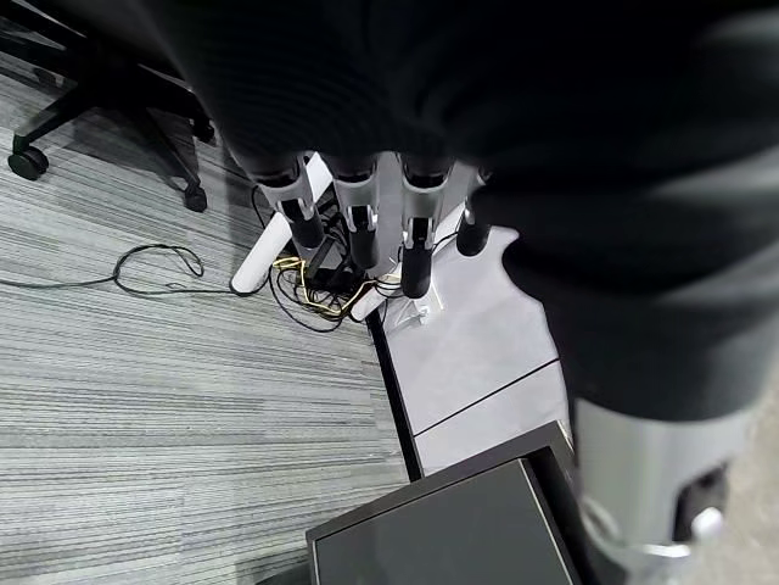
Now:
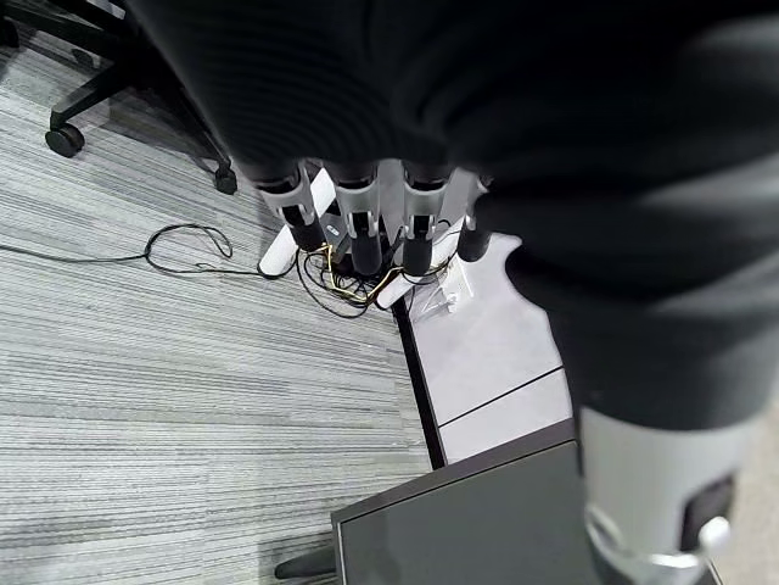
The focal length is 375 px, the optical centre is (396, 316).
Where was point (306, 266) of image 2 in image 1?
[279, 282]
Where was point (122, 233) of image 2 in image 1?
[89, 256]
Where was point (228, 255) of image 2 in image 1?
[199, 274]
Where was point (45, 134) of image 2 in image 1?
[8, 157]
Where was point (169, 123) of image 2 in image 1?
[136, 142]
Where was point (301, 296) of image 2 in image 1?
[274, 312]
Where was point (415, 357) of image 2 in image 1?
[390, 368]
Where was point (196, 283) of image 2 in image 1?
[167, 303]
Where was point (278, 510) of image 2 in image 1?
[255, 528]
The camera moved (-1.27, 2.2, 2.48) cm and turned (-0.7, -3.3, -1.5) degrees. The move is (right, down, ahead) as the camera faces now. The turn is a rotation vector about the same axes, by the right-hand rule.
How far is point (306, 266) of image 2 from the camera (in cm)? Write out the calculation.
Match in image 1: (279, 282)
Lens distortion: small
Corrected for the turn = (279, 282) rotated by (0.7, 3.3, 1.5) degrees = (303, 275)
Parallax in y = 275 − 266 = 9 px, too small to triangulate
Depth by eye ≈ 101.1 cm
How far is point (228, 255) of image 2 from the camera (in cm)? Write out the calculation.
Match in image 1: (199, 274)
Lens distortion: small
Corrected for the turn = (199, 274) rotated by (0.7, 3.3, 1.5) degrees = (227, 266)
Parallax in y = 266 − 255 = 11 px
Pixels from centre = 266 − 316 = -50 px
Depth = (focal length × move down − pixels from centre × move ahead) ÷ parallax = (375 × 2.2 − (-50) × 2.48) ÷ 11 = (825 − (-124)) ÷ 11 = 949 ÷ 11 = 86.3 cm
